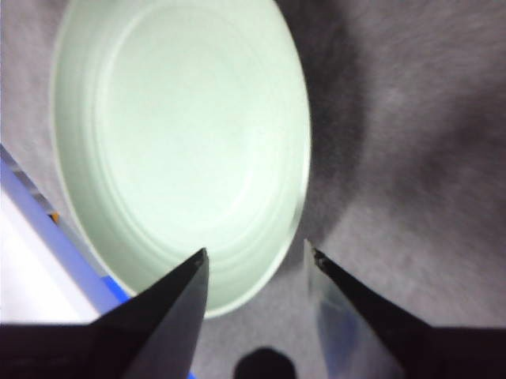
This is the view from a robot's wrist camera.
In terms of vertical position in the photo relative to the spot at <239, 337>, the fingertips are further up.
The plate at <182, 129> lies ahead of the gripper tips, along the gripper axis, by 4 in.
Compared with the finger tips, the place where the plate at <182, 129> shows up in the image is higher.
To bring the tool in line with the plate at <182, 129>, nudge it left.
